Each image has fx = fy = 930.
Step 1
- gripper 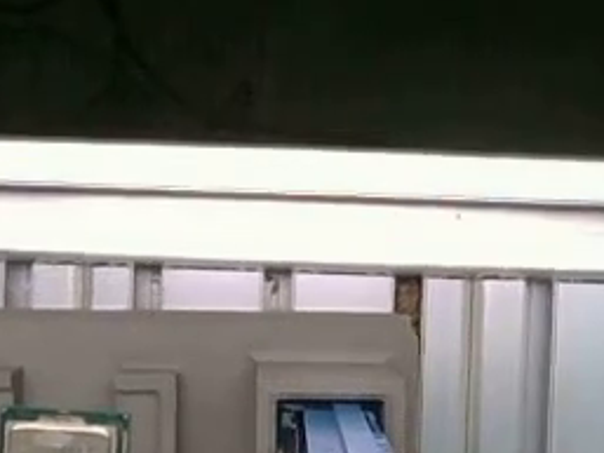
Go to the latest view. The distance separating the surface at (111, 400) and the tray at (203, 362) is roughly one inch.
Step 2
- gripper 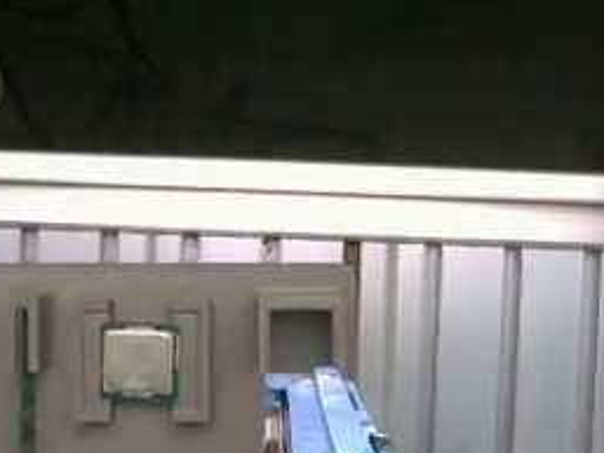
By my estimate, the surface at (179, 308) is seventeen inches from the camera.
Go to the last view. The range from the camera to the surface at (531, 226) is eighteen inches.
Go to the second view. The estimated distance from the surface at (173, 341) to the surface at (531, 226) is seven inches.
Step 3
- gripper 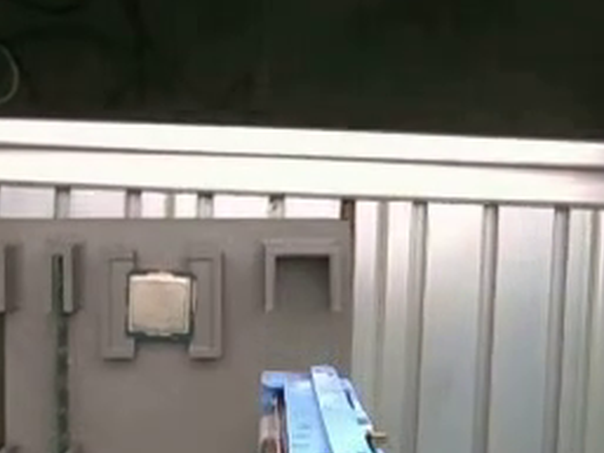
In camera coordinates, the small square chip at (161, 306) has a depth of nineteen inches.
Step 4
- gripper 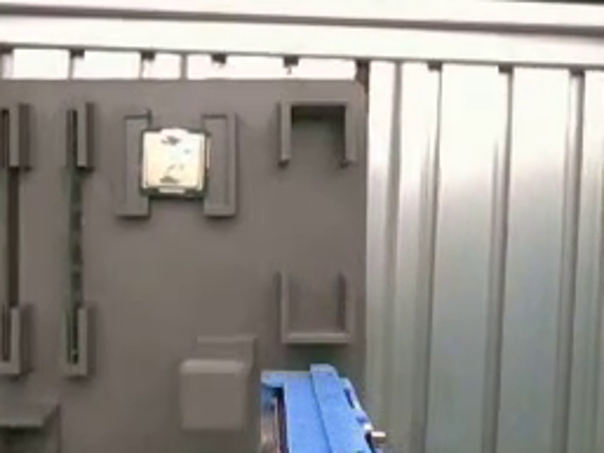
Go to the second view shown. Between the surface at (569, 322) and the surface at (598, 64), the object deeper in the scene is the surface at (598, 64).
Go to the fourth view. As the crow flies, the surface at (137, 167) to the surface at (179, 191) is one inch.
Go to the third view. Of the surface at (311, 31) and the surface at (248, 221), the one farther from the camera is the surface at (311, 31).
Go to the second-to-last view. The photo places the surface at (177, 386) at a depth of twenty inches.
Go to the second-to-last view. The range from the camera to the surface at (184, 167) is twenty inches.
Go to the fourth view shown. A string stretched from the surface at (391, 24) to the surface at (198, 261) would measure seven inches.
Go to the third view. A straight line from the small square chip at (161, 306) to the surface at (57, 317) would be two inches long.
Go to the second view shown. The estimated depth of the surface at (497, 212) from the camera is eighteen inches.
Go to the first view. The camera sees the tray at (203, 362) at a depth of eleven inches.
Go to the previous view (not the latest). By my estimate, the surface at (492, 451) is twenty inches from the camera.
